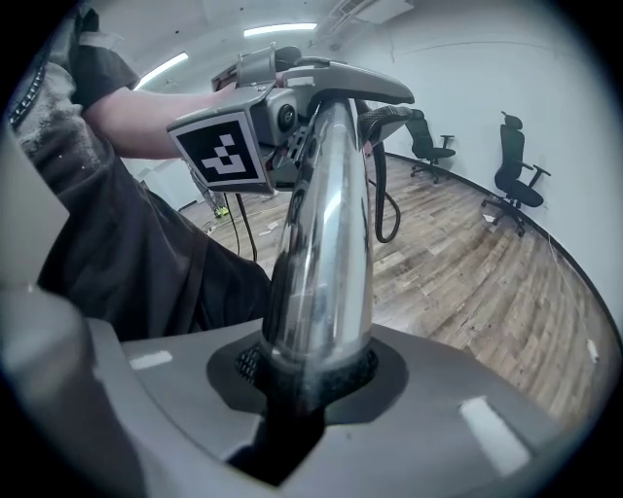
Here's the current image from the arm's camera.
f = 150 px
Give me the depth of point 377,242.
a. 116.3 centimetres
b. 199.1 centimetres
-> a. 116.3 centimetres
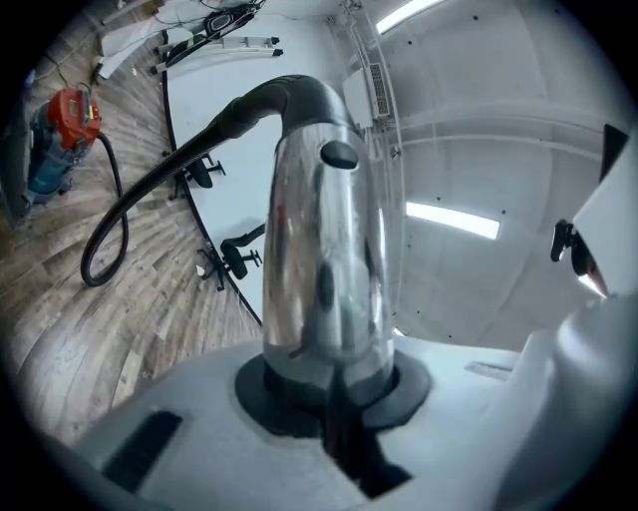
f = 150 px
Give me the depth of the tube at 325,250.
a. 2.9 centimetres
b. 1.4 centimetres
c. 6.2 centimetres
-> c. 6.2 centimetres
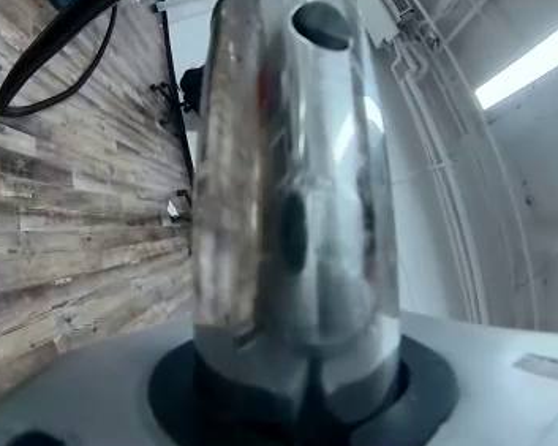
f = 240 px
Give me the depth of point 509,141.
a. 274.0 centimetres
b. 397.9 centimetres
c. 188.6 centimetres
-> c. 188.6 centimetres
